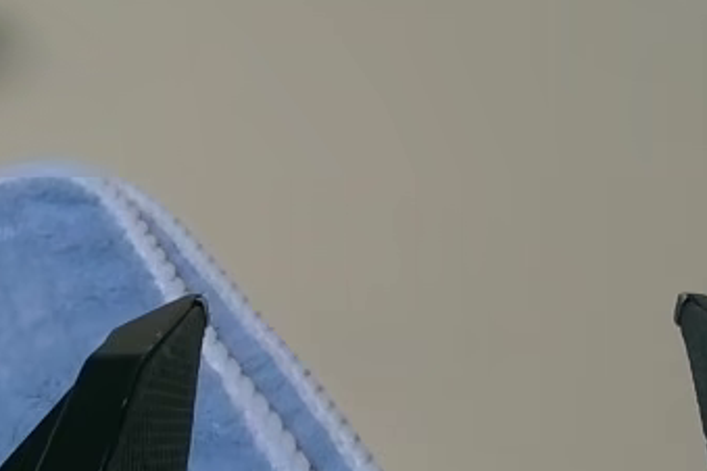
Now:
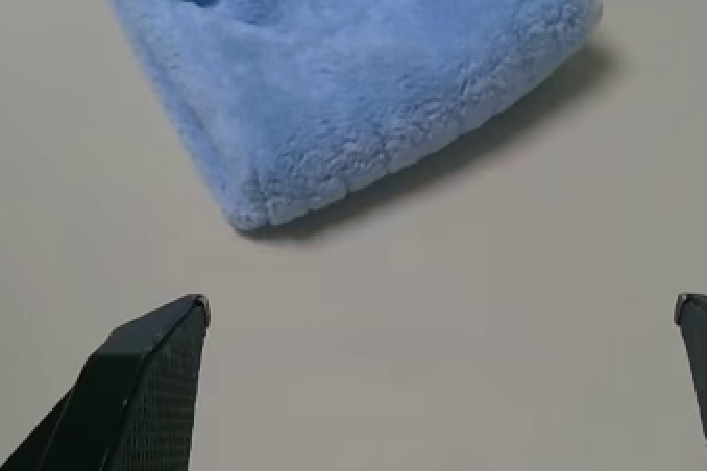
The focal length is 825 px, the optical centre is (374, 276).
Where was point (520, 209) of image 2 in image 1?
out of view
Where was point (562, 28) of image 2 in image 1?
out of view
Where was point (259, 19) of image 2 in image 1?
out of view
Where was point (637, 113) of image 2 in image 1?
out of view
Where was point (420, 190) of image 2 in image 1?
out of view
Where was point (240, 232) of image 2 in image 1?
out of view
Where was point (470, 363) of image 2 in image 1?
out of view
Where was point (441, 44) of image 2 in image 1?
out of view
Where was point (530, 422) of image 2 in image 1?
out of view
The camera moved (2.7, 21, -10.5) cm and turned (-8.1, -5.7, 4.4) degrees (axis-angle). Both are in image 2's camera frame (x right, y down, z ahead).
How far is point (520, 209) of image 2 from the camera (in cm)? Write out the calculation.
Match in image 1: out of view, so can't triangulate
Estimated depth ≈ 23.9 cm
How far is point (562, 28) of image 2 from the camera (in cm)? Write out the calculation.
Match in image 1: out of view, so can't triangulate
Estimated depth ≈ 23.3 cm
